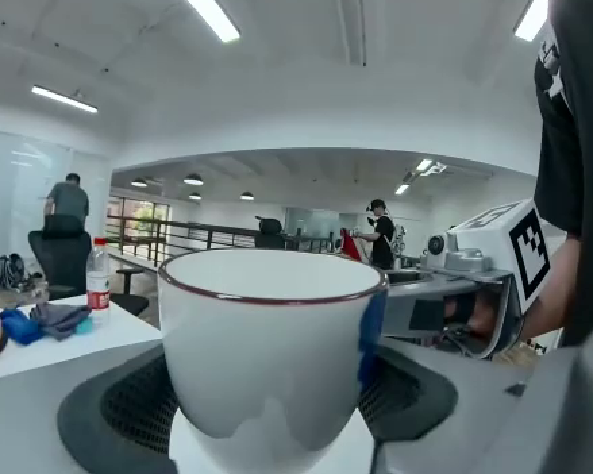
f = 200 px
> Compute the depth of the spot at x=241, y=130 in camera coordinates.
Close to 9.2 ft.
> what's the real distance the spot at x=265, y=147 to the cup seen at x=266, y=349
I get 9.8 ft.
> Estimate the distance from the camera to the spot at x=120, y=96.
Maybe 9.7 ft.
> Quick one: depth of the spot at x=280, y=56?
The spot at x=280, y=56 sits about 8.5 ft away.
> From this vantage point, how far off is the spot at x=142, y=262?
11.4 ft from the camera.
